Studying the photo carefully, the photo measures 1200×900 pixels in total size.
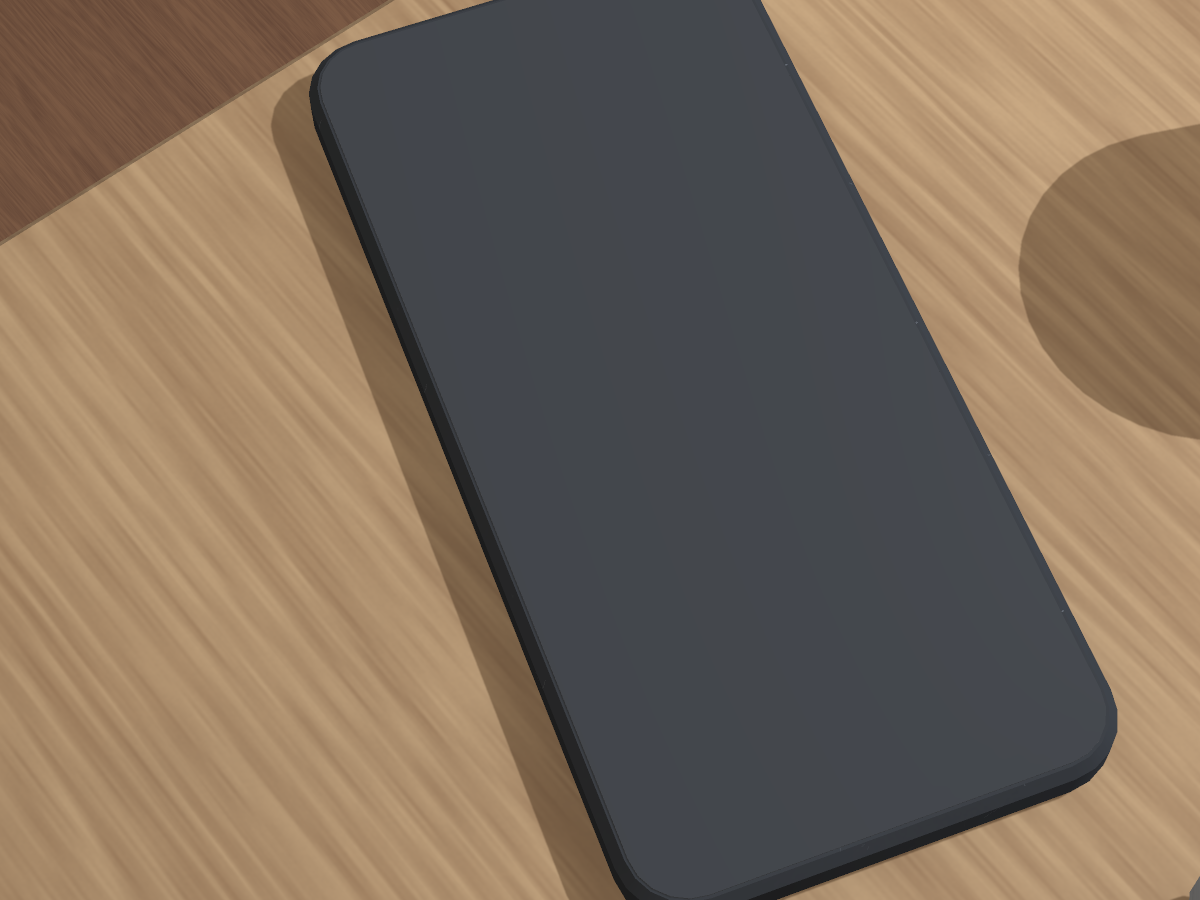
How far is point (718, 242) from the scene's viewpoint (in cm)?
41.3

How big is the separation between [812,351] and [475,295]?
0.172ft

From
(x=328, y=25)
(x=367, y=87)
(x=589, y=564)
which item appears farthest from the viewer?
(x=328, y=25)

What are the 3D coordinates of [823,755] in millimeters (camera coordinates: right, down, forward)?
(31, 43, 373)

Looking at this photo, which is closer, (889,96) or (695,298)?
(695,298)

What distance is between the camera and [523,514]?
39.0cm

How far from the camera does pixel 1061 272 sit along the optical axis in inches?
16.56

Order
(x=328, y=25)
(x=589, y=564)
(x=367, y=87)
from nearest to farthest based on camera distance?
(x=589, y=564) < (x=367, y=87) < (x=328, y=25)

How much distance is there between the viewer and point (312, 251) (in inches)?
16.59

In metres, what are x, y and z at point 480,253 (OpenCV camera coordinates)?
(-0.019, -0.031, 0.412)

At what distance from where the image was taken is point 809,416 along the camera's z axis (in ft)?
1.307

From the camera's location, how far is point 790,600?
1.260 ft

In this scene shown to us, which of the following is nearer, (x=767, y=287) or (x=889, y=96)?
(x=767, y=287)

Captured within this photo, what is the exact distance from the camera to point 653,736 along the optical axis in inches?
14.72

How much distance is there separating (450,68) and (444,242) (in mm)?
33

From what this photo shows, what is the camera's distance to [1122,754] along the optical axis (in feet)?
1.253

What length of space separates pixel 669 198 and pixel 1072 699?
0.335 ft

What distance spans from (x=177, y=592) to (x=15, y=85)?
1.253 metres

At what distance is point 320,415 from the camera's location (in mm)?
407

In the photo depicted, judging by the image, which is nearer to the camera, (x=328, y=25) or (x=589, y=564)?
(x=589, y=564)

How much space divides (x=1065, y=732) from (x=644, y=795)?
6.0 cm

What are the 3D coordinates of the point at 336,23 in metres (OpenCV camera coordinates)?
(-0.161, -0.260, 1.612)

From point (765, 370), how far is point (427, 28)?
83 millimetres
